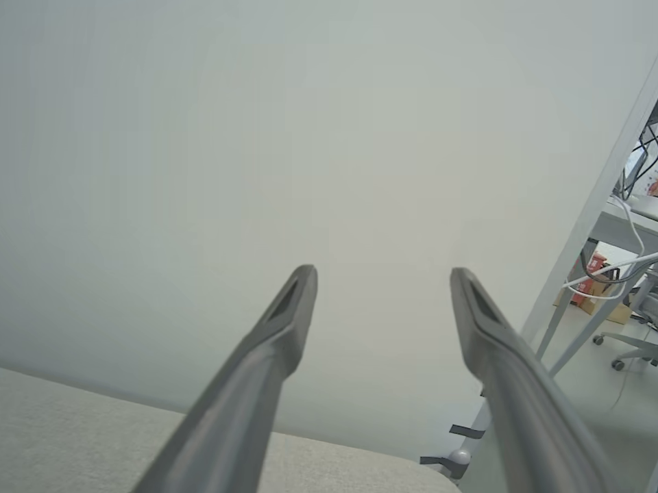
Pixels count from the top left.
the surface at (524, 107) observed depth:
43.5 centimetres.
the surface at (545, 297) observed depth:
50.1 centimetres.
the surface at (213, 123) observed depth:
48.2 centimetres.
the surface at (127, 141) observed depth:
50.1 centimetres.
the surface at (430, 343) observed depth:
55.2 centimetres.
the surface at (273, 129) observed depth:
47.7 centimetres.
